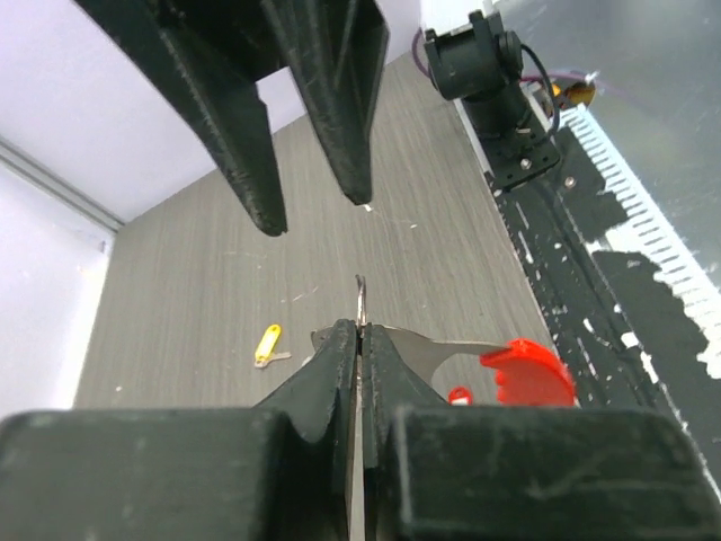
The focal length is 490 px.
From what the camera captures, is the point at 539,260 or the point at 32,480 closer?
the point at 32,480

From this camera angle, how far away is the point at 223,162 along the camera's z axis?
16.1cm

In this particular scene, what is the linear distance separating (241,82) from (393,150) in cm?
50.1

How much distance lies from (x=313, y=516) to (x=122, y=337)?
826mm

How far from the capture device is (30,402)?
2.439 ft

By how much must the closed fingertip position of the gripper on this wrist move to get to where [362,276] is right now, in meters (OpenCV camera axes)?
(0.003, -0.011, 0.431)

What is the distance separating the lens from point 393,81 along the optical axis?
29.87 inches

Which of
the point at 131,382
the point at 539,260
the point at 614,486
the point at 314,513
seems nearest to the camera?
the point at 614,486

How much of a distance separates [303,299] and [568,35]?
18.48 inches

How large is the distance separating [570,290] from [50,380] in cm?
78.9

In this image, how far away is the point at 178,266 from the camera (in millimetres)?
811

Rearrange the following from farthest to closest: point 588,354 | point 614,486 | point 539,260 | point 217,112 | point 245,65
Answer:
point 539,260 → point 588,354 → point 245,65 → point 217,112 → point 614,486

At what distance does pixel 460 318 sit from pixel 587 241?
0.14 meters

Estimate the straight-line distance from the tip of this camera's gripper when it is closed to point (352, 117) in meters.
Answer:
0.07

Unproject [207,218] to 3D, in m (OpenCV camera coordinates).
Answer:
(-0.263, -0.090, 0.842)

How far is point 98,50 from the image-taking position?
753 mm

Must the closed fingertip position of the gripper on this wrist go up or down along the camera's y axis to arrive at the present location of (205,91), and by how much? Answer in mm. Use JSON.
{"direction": "up", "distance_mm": 76}

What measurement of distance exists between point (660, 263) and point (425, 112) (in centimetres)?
38.1

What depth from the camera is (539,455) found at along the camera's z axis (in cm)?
3.2

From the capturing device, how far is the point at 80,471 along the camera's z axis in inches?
1.27

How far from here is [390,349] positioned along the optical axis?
11.6 centimetres

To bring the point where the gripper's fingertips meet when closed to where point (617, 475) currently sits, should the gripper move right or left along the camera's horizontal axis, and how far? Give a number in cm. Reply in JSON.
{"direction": "right", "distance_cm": 1.8}

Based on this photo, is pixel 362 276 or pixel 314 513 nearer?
pixel 314 513

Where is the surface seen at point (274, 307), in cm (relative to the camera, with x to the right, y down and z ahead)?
(-11.2, 4.8, 63.5)

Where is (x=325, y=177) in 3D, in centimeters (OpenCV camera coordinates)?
(-5.2, -13.7, 72.0)

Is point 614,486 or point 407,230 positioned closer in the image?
point 614,486

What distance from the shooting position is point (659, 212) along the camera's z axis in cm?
42.9
